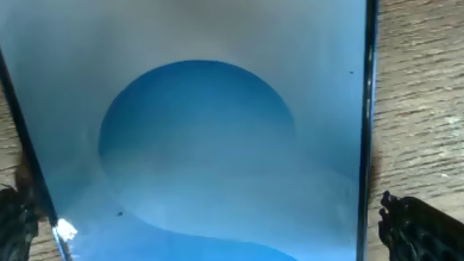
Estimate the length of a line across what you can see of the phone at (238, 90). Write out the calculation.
Physical size ~ 7.8 cm
Endpoints: (5, 90), (372, 90)
Size in pixels = 372 - 5 = 367 px
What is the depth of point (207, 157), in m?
0.087
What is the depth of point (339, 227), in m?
0.096
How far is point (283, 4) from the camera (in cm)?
7.4
